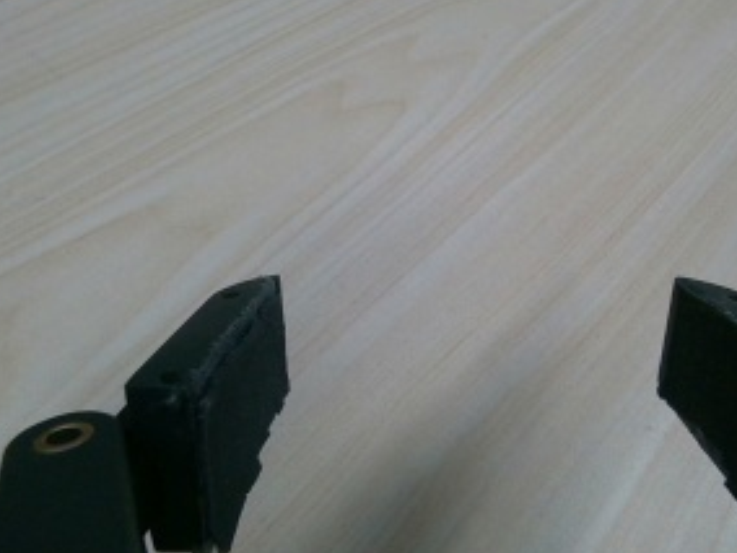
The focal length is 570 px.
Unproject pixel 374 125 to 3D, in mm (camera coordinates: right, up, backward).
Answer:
(3, 52, -195)

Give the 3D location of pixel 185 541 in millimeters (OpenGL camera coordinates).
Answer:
(-23, -33, -73)

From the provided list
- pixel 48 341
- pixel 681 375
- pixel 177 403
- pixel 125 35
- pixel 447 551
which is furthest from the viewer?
pixel 125 35

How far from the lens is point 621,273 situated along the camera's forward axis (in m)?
0.169

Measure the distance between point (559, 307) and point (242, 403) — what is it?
10.9 cm

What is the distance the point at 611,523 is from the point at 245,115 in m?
0.164

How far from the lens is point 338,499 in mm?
135

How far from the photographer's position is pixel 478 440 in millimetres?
143

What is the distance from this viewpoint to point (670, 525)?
0.133 metres

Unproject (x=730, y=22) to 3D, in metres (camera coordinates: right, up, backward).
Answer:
(0.163, 0.115, -0.237)

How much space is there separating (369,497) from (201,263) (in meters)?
0.080

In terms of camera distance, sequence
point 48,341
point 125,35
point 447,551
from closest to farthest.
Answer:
point 447,551, point 48,341, point 125,35

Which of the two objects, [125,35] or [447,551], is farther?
[125,35]

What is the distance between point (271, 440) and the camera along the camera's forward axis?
141mm

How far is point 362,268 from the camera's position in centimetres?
16.6

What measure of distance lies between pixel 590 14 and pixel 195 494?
0.243 metres

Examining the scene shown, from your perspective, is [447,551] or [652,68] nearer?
[447,551]

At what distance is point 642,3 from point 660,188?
10.7cm

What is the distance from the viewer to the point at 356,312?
0.523ft

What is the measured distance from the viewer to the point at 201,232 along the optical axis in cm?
17.0

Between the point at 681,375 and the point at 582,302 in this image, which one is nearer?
the point at 681,375

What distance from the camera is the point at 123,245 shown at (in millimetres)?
167

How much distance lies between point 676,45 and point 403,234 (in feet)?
0.513
